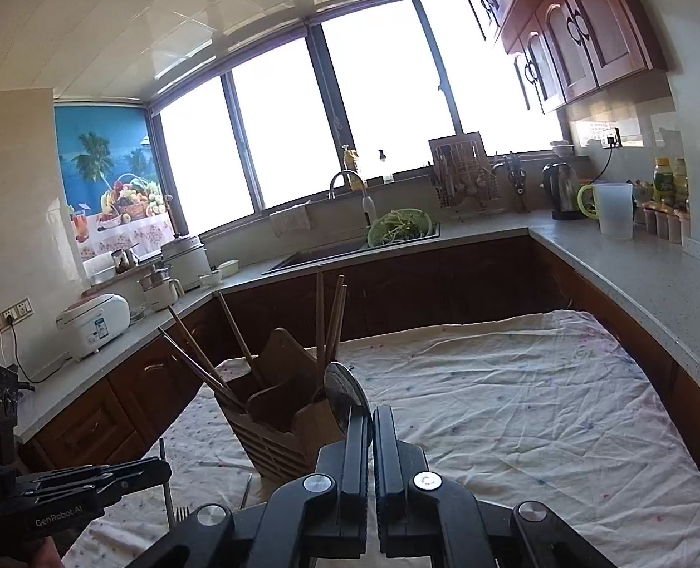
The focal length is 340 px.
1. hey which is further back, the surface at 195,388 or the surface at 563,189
surface at 195,388
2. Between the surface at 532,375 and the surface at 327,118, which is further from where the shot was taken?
surface at 327,118
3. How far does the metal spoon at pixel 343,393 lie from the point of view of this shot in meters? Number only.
0.12
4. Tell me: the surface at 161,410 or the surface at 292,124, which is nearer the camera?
surface at 161,410
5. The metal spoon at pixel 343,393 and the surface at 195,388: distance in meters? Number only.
1.44
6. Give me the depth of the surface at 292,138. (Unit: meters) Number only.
2.03
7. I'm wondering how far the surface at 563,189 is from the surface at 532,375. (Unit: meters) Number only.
1.02
